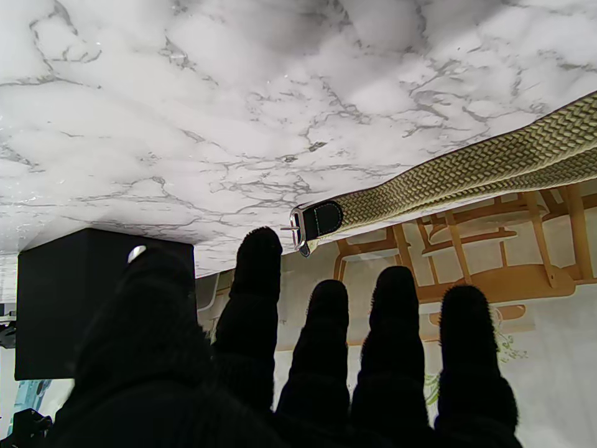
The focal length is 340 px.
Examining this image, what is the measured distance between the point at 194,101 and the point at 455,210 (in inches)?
21.94

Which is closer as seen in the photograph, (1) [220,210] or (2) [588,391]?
(1) [220,210]

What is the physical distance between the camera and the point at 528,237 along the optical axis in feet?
1.819

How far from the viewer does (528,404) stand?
0.489 meters

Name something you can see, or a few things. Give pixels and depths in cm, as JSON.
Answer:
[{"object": "box", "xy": [77, 299], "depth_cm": 33.9}, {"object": "belt", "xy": [536, 150], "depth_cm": 23.5}]

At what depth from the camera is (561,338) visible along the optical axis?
1.626ft

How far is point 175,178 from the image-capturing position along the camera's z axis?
262 mm

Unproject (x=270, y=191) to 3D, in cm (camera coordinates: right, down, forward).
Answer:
(-2.5, -2.9, 30.8)

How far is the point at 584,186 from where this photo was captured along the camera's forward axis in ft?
1.755

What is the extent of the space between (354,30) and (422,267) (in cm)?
55.2

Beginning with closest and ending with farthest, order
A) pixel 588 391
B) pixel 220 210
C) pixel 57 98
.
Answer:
pixel 57 98
pixel 220 210
pixel 588 391

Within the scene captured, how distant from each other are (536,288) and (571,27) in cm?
49.8

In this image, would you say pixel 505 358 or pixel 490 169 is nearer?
pixel 490 169

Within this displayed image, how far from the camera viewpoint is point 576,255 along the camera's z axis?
0.519 m

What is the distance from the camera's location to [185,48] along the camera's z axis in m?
0.143

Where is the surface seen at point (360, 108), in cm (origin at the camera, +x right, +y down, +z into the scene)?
(3.6, -6.6, 19.9)

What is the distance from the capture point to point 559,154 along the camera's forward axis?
22.2 centimetres

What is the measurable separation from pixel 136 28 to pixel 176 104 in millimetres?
48
